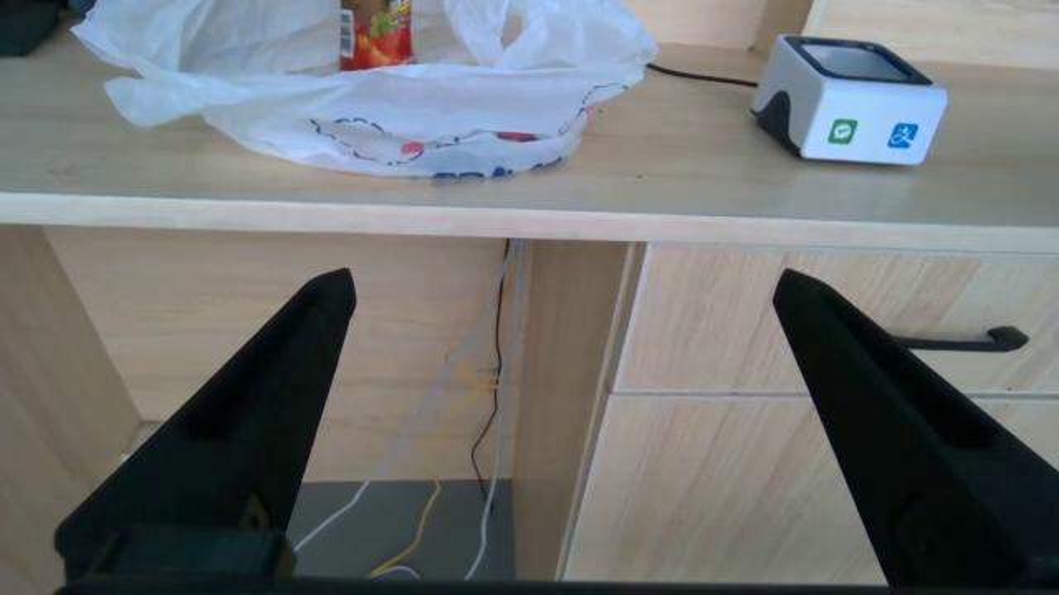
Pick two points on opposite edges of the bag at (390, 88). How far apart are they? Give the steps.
Actual size ≈ 30.5 cm
Edges: (105, 88), (627, 88)
Apparent size = 627 - 105 = 522 px
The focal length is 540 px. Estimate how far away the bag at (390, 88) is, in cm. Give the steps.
Depth = focal length × actual size / apparent size = 540 × 30.5 / 522 = 31.6 cm
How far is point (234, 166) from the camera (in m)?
0.328
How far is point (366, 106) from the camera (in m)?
0.308
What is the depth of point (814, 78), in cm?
37.9
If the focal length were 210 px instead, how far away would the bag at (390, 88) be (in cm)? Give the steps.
Depth = focal length × actual size / apparent size = 210 × 30.5 / 522 = 12.3 cm
